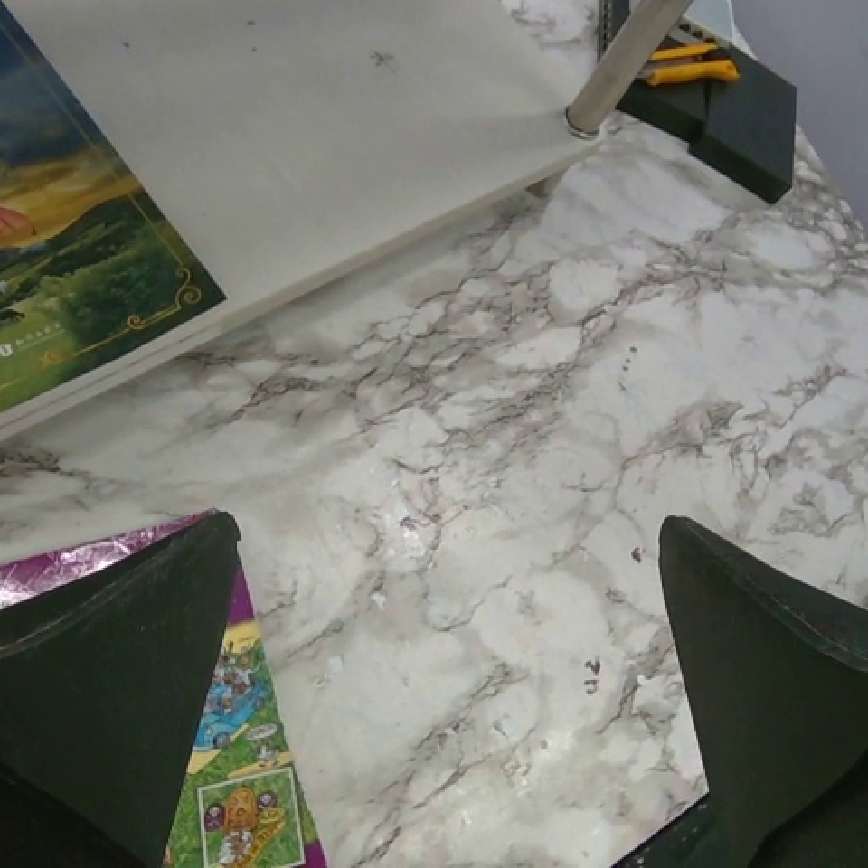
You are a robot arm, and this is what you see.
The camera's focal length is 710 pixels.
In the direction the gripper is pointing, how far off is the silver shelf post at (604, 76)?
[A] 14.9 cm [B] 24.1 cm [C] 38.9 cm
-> [C]
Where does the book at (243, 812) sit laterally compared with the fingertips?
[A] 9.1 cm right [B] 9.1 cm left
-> [B]
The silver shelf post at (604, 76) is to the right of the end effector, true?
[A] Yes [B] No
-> [A]
